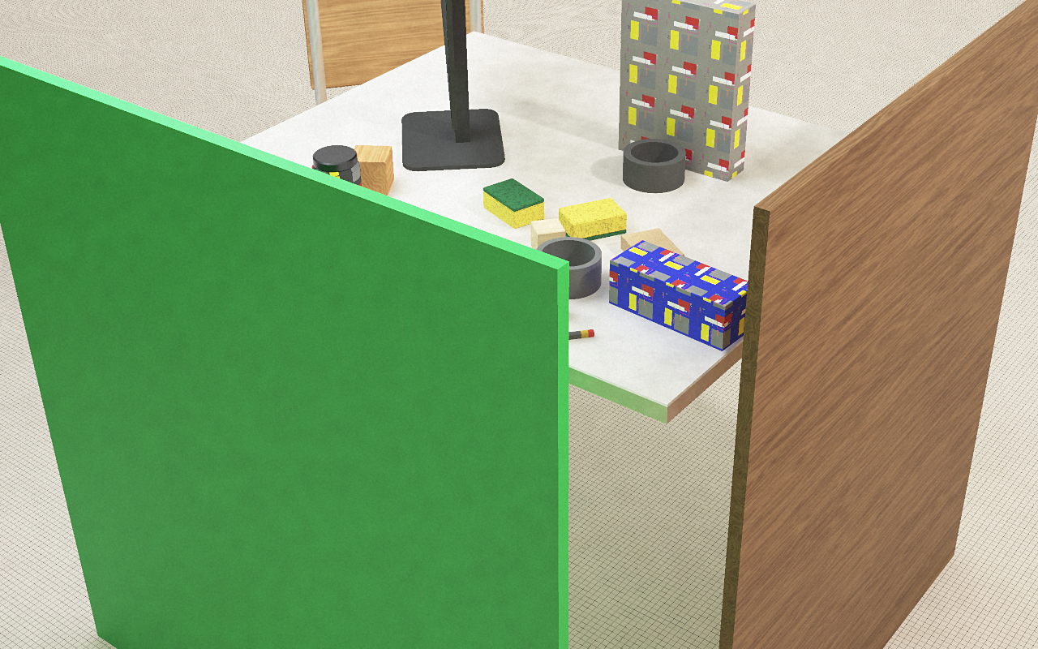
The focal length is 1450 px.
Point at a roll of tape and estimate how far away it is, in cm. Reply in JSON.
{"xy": [654, 165], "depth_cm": 227.4}
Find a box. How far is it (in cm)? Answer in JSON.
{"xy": [679, 294], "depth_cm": 192.1}
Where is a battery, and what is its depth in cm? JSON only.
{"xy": [581, 334], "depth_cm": 193.9}
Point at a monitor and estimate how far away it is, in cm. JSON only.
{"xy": [434, 127], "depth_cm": 249.8}
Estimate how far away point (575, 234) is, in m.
2.156
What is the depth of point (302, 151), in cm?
245.1
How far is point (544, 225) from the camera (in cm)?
212.7
